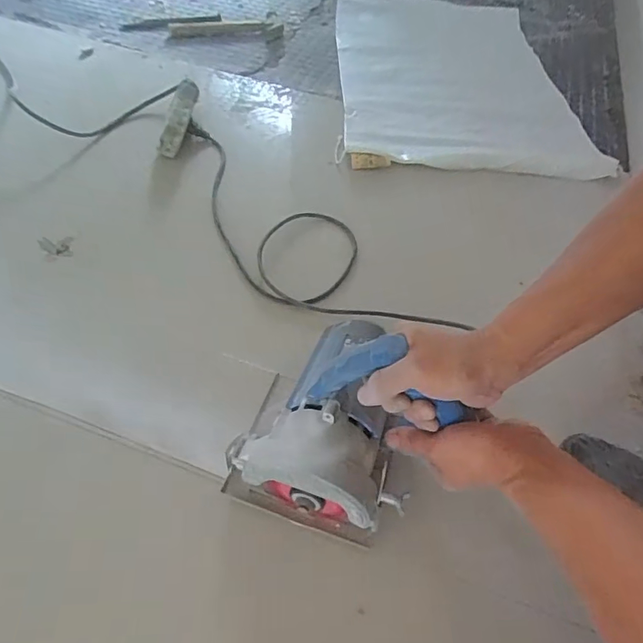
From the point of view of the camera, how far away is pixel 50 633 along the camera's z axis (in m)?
0.389

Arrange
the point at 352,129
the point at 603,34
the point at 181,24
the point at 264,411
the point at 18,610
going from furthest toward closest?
the point at 603,34 → the point at 181,24 → the point at 352,129 → the point at 264,411 → the point at 18,610

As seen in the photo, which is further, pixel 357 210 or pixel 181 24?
pixel 181 24

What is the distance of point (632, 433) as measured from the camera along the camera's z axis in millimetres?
567

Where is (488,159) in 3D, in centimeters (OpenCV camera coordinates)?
(30.5, -29.6, 87.3)

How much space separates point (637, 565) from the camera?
0.828 feet

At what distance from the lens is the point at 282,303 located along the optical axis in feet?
2.077

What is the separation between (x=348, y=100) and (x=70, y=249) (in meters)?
0.616

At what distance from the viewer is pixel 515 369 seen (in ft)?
1.235

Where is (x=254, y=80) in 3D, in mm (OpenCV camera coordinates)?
(-142, -509, 1007)

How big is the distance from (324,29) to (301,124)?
493 mm

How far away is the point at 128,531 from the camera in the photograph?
1.403 ft

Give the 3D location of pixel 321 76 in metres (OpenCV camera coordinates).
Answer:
(-0.001, -0.547, 1.064)

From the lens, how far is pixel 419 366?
0.380m

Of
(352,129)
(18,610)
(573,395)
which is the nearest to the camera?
(18,610)

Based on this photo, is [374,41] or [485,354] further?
[374,41]

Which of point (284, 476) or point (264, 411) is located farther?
point (264, 411)

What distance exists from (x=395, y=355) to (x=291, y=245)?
14.16 inches

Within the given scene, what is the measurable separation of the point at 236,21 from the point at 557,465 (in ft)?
4.142

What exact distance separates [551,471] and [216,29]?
1199mm

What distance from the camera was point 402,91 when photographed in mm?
1031

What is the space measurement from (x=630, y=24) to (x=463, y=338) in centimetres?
136.6

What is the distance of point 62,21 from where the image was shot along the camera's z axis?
112.2 centimetres
